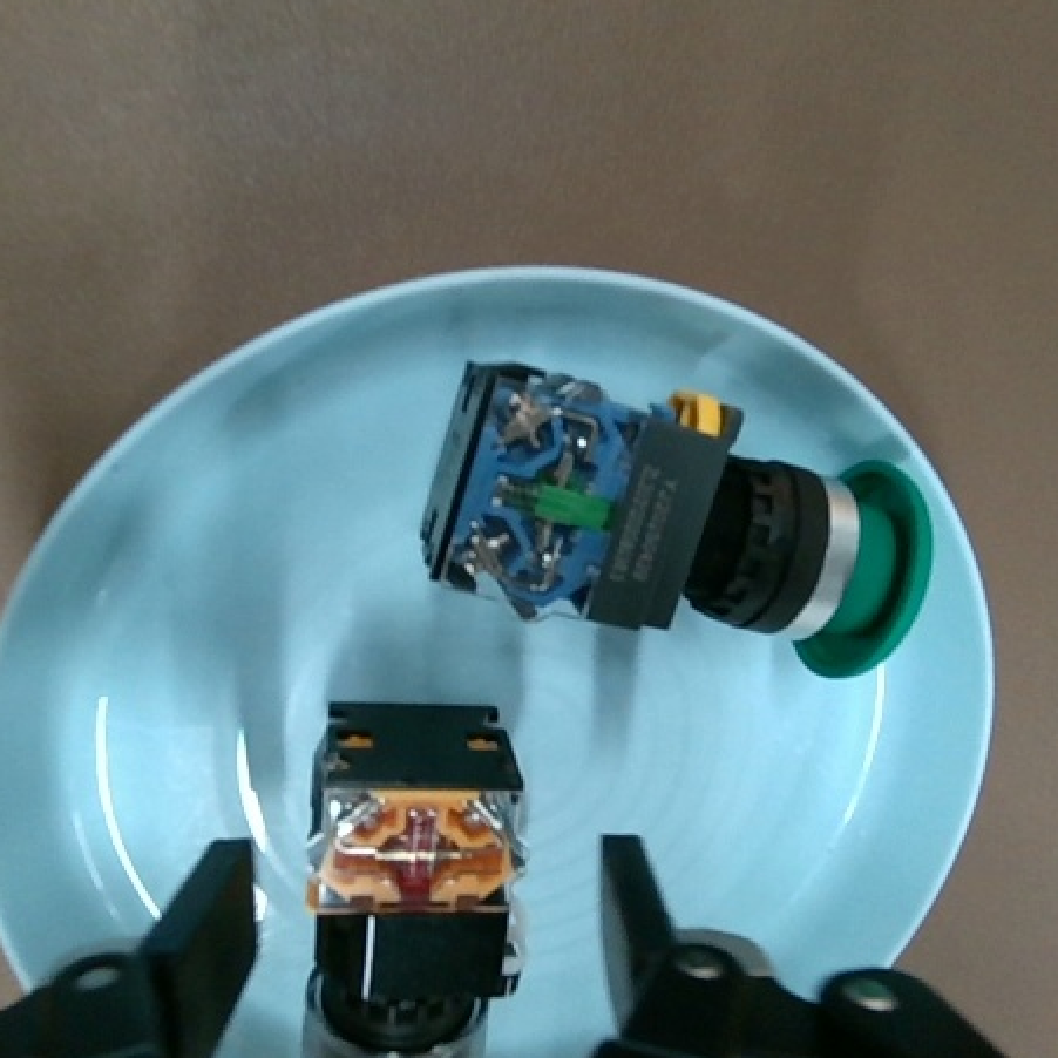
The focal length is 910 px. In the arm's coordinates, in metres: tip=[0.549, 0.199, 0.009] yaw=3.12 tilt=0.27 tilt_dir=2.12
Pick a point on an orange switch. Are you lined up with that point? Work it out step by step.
Orange switch: at (414, 864)
Where the gripper would land: (428, 879)
Gap right in the picture ≈ -0.003 m
Gap up in the picture ≈ 0.011 m
Picture right, in the arm's axes = (cos(yaw), sin(yaw)) = (cos(3.12), sin(3.12)) = (-1.000, 0.022)
Picture up, in the arm's axes = (-sin(yaw), cos(yaw)) = (-0.022, -1.000)
Move = gap right × picture right + gap up × picture up = -0.003 × (-1.000, 0.022) + 0.011 × (-0.022, -1.000) = (0.003, -0.011) m
Goal = tip + move = (0.549, 0.199) + (0.003, -0.011) = (0.552, 0.188) m
Length of the move = √(0.003² + (-0.011)²) = 0.011 m
Lined up (within 0.02 m)? 0.011 < 0.02, so yes
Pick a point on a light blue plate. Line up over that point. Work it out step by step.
Light blue plate: at (177, 622)
Where the gripper would land: (428, 879)
Gap right in the picture ≈ -0.041 m
Gap up in the picture ≈ 0.047 m
Picture right, in the arm's axes = (cos(yaw), sin(yaw)) = (cos(3.12), sin(3.12)) = (-1.000, 0.022)
Picture up, in the arm's axes = (-sin(yaw), cos(yaw)) = (-0.022, -1.000)
Move = gap right × picture right + gap up × picture up = -0.041 × (-1.000, 0.022) + 0.047 × (-0.022, -1.000) = (0.040, -0.048) m
Goal = tip + move = (0.549, 0.199) + (0.040, -0.048) = (0.589, 0.151) m
Length of the move = √(0.040² + (-0.048)²) = 0.062 m
Already lined up (within 0.02 m)? 0.062 ≥ 0.02, so no
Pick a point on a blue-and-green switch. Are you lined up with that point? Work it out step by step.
Blue-and-green switch: at (629, 517)
Where the gripper would land: (428, 879)
Gap right in the picture ≈ 0.031 m
Gap up in the picture ≈ 0.071 m
Picture right, in the arm's axes = (cos(yaw), sin(yaw)) = (cos(3.12), sin(3.12)) = (-1.000, 0.022)
Picture up, in the arm's axes = (-sin(yaw), cos(yaw)) = (-0.022, -1.000)
Move = gap right × picture right + gap up × picture up = 0.031 × (-1.000, 0.022) + 0.071 × (-0.022, -1.000) = (-0.033, -0.070) m
Goal = tip + move = (0.549, 0.199) + (-0.033, -0.070) = (0.516, 0.129) m
Length of the move = √((-0.033)² + (-0.070)²) = 0.077 m
Lined up (within 0.02 m)? 0.077 ≥ 0.02, so no
